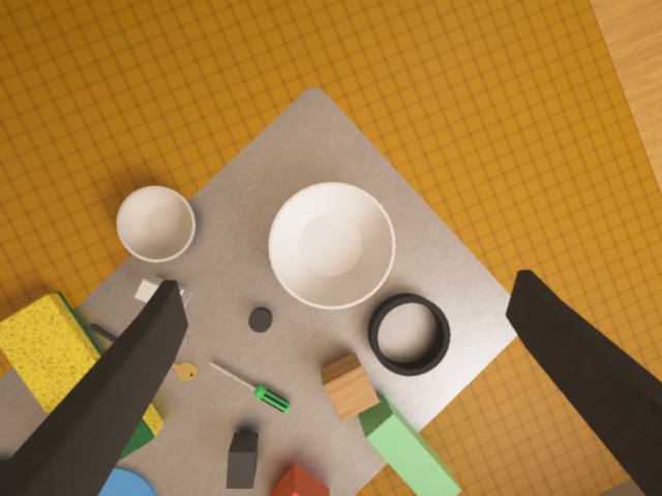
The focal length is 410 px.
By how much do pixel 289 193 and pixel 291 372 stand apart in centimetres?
20.7

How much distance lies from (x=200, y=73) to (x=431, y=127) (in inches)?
10.50

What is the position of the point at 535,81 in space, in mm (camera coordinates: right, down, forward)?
(240, -197, 477)

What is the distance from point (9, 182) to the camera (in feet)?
1.424

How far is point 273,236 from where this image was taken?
16.80 inches

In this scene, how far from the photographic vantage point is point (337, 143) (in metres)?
0.461

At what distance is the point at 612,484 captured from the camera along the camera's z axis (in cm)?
51.3

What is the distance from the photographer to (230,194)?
1.490ft

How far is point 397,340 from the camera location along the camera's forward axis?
18.87 inches

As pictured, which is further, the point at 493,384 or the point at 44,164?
the point at 493,384

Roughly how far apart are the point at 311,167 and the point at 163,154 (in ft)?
0.535

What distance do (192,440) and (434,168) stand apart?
1.378ft

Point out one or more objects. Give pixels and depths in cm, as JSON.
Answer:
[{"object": "cube", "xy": [349, 386], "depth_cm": 43.0}, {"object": "block", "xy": [407, 451], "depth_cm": 43.1}, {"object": "key", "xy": [185, 370], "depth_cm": 45.6}, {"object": "bowl", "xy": [332, 245], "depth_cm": 46.3}, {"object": "cap", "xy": [261, 319], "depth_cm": 44.7}, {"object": "screwdriver", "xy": [261, 393], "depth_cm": 45.6}]

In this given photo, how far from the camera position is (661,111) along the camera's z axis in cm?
135.7

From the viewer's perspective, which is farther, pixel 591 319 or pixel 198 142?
pixel 591 319

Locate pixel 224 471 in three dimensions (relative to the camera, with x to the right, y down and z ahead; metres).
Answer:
(-0.123, 0.260, 0.470)

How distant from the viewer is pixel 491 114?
475 mm
